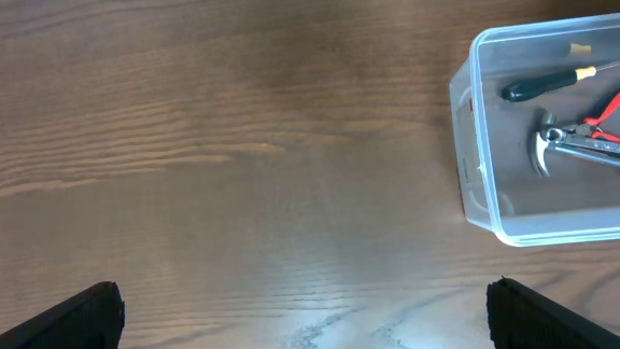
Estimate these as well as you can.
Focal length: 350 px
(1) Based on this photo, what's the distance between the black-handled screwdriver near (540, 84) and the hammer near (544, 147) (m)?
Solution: 0.067
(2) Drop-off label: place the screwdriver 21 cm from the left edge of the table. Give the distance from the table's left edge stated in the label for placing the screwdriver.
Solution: 21 cm
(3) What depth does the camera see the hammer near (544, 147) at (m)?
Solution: 0.369
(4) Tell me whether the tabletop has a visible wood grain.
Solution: Yes, the tabletop has a visible wood grain.
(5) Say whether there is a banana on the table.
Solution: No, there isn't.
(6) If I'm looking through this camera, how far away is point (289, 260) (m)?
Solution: 0.392
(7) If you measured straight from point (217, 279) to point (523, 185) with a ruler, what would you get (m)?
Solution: 0.356
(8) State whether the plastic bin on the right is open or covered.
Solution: The plastic bin is open at the top.
